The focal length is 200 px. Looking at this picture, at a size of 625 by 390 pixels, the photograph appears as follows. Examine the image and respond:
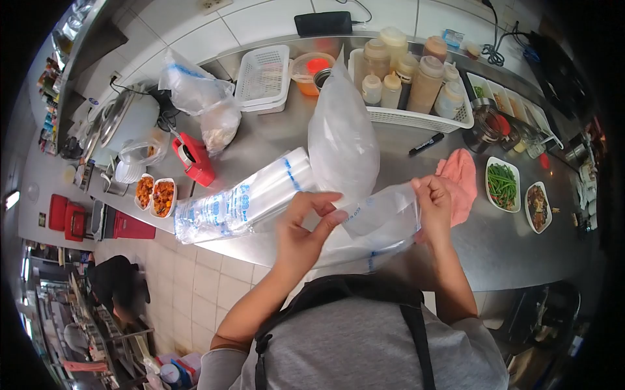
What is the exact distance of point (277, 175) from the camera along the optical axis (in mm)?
522

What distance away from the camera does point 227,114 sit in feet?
1.539

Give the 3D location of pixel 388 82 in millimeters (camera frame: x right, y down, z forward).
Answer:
(191, -281, 378)

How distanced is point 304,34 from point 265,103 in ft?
0.907

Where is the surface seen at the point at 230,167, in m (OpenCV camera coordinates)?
(-0.269, -0.126, 0.673)

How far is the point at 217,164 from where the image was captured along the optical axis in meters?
0.643

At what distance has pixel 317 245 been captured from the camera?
0.805 feet

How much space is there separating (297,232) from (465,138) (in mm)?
596

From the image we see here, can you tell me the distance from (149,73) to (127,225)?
1456 mm

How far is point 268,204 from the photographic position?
19.57 inches

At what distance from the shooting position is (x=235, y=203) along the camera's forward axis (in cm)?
48.9

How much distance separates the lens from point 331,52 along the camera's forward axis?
52.7 centimetres

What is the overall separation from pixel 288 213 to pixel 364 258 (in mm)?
278

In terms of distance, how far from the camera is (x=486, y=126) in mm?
339

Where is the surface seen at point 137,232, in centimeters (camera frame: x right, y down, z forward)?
(-169.6, 29.7, 146.2)

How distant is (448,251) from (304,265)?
0.244 metres

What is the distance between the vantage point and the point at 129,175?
25.25 inches
